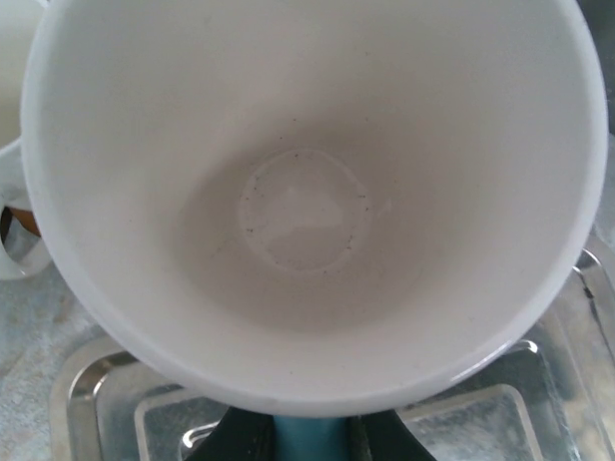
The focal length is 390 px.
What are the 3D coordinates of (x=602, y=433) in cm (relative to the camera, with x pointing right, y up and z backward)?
(17.6, -12.1, -23.3)

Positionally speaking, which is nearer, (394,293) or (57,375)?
(394,293)

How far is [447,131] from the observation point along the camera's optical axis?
3.39 inches

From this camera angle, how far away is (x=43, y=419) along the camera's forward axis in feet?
0.708

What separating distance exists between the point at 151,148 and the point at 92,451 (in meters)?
0.209

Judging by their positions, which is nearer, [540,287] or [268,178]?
[540,287]

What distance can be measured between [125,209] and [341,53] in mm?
63

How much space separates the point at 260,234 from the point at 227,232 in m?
0.020

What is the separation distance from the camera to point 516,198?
0.219 feet

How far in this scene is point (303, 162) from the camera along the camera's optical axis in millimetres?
142

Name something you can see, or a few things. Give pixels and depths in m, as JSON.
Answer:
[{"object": "metal tray", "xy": [106, 392], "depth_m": 0.220}, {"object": "light-blue cup", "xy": [311, 445], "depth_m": 0.071}]

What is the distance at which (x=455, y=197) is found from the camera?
84 millimetres

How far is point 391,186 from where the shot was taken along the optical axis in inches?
4.61

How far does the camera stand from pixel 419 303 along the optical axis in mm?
72

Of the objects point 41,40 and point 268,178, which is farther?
point 268,178

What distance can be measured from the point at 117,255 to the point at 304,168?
88mm

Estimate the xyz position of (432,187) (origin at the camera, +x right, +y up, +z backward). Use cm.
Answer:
(3.0, 1.0, -9.4)

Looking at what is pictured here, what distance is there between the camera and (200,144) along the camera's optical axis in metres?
0.101
